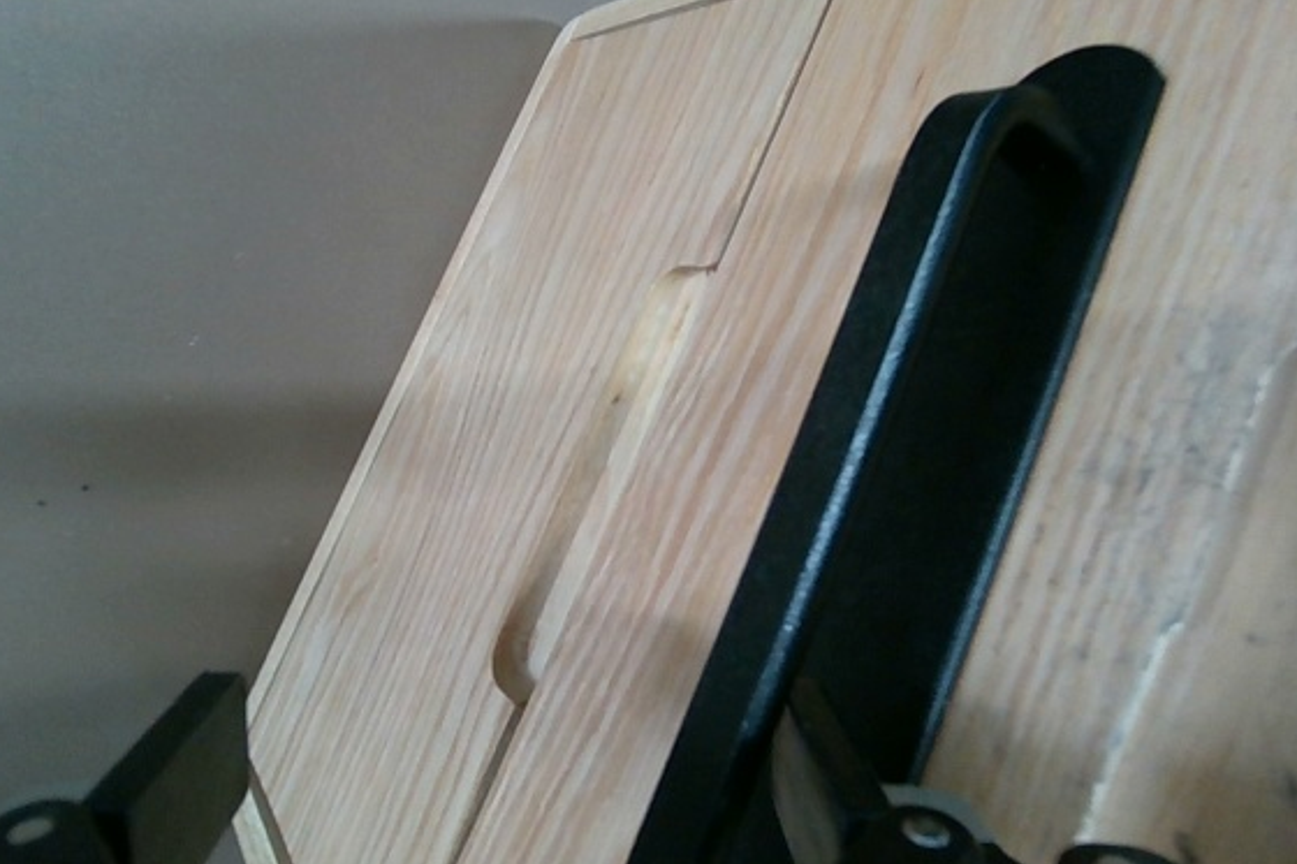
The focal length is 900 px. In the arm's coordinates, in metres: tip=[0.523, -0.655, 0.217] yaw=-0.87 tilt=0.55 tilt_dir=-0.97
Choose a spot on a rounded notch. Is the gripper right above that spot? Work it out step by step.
Rounded notch: at (603, 462)
Where the gripper would land: (244, 397)
Error right in the picture ≈ 0.060 m
Error up in the picture ≈ 0.007 m, after correcting for the viewing angle (in raw pixels, the point is below the landing spot)
Picture right, in the arm's axes = (cos(yaw), sin(yaw)) = (cos(-0.87), sin(-0.87)) = (0.645, -0.764)
Picture up, in the arm's axes = (-sin(yaw), cos(yaw)) = (0.764, 0.645)
Move = error right * picture right + error up * picture up = 0.060 * (0.645, -0.764) + 0.007 * (0.764, 0.645) = (0.044, -0.041) m
Goal = tip + move = (0.523, -0.655) + (0.044, -0.041) = (0.567, -0.696) m
Distance to move = sqrt(0.044^2 + (-0.041)^2) = 0.060 m
Lined up (within 0.02 m)? 0.060 >= 0.02, so no
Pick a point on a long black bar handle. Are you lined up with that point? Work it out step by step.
Long black bar handle: at (865, 487)
Where the gripper would land: (244, 397)
Error right in the picture ≈ 0.038 m
Error up in the picture ≈ 0.037 m, after correcting for the viewing angle (in raw pixels, the point is below the landing spot)
Picture right, in the arm's axes = (cos(yaw), sin(yaw)) = (cos(-0.87), sin(-0.87)) = (0.645, -0.764)
Picture up, in the arm's axes = (-sin(yaw), cos(yaw)) = (0.764, 0.645)
Move = error right * picture right + error up * picture up = 0.038 * (0.645, -0.764) + 0.037 * (0.764, 0.645) = (0.053, -0.005) m
Goal = tip + move = (0.523, -0.655) + (0.053, -0.005) = (0.576, -0.660) m
Distance to move = sqrt(0.053^2 + (-0.005)^2) = 0.053 m
Lined up (within 0.02 m)? 0.053 >= 0.02, so no
